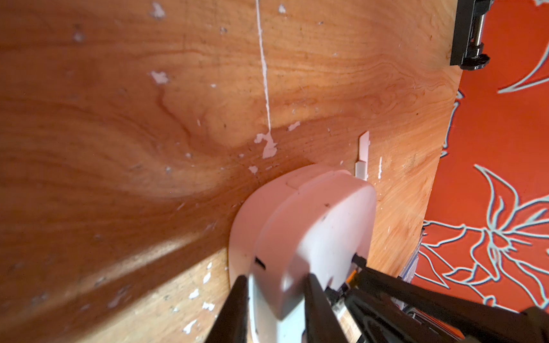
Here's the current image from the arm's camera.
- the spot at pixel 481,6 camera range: 0.280 meters
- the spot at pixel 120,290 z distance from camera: 0.079 meters
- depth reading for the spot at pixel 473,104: 0.501 meters
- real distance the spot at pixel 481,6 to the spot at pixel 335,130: 0.323 meters
